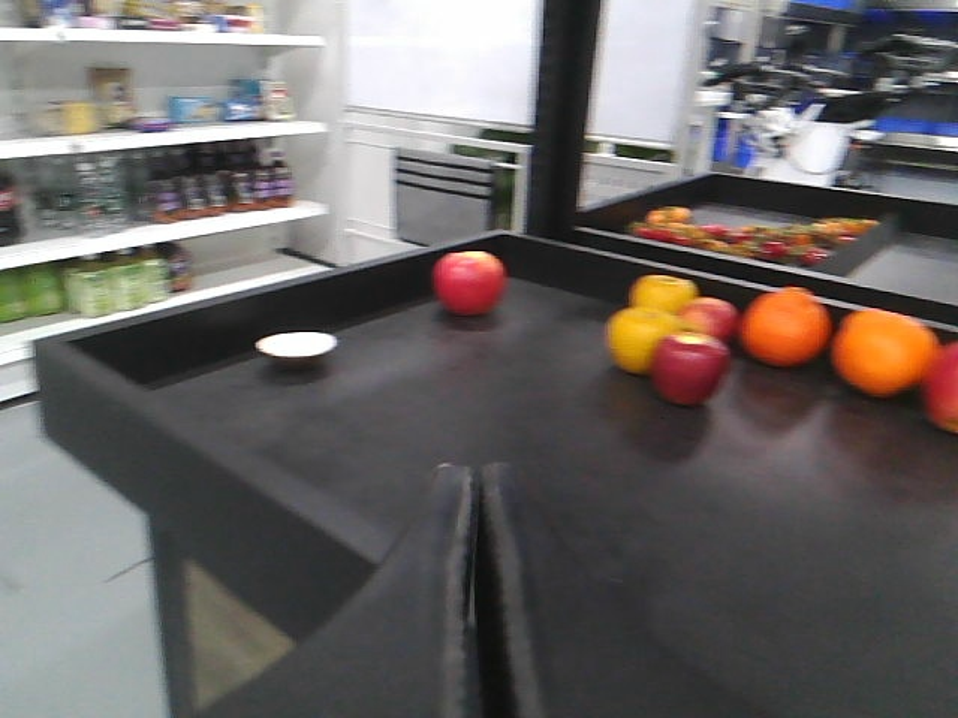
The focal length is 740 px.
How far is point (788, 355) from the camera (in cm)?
87.4
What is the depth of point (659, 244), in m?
1.162
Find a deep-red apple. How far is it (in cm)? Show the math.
Pixel: (467, 277)
Edges: (433, 283), (505, 283)
Size in pixels = 505 - 433 = 72 px
Actual size: about 9.7 cm
Distance from the camera = focal length * actual size / size in pixels = 740 * 9.7 / 72 = 99.7 cm
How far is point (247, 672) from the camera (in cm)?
73.7
